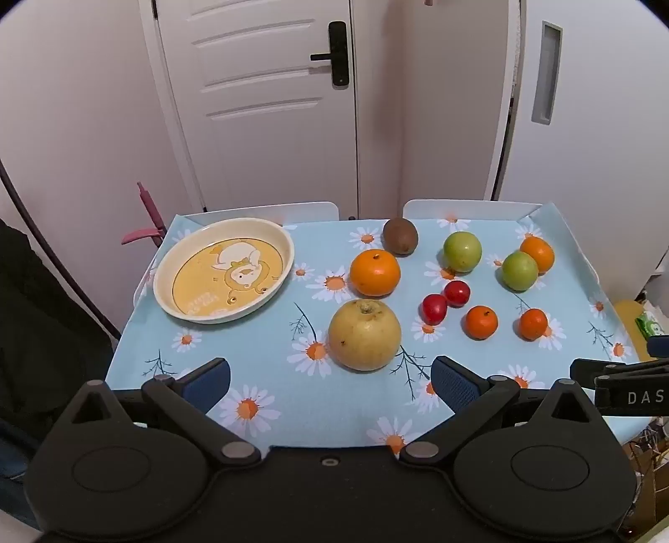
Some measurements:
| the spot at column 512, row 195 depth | 534 mm. |
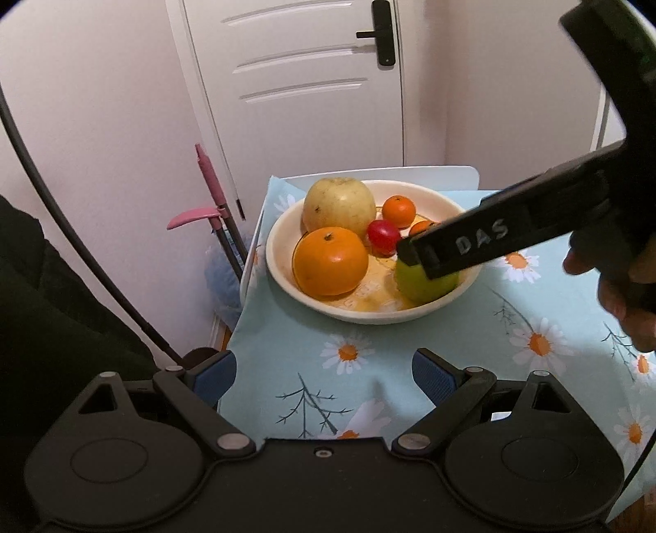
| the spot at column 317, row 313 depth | 260 mm. |
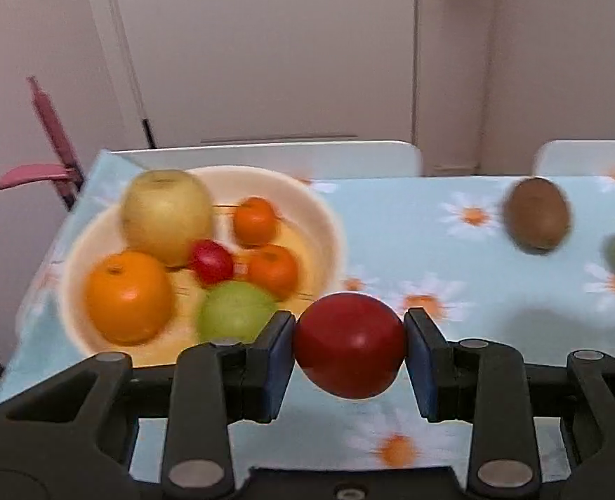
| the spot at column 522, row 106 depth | 997 mm. |
